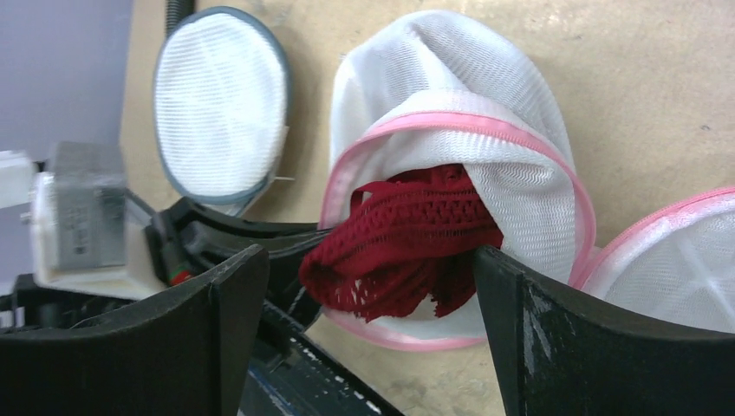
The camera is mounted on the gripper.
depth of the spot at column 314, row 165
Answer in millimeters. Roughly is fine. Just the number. 306
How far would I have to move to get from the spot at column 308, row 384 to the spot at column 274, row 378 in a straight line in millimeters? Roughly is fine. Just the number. 44
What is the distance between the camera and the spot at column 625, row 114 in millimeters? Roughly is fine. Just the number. 179
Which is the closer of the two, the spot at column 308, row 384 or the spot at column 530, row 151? spot at column 530, row 151
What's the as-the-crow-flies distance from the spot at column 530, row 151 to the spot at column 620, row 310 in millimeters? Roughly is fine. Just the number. 59
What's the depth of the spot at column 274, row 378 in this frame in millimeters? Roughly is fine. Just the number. 342
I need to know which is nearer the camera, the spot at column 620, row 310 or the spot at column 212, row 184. spot at column 620, row 310
